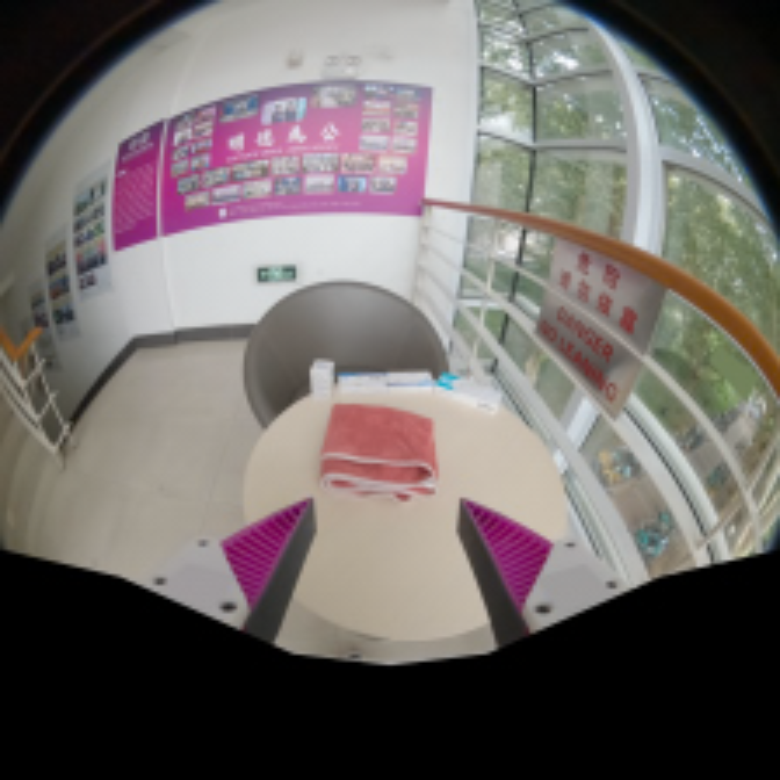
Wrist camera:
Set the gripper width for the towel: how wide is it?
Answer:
7.0 inches
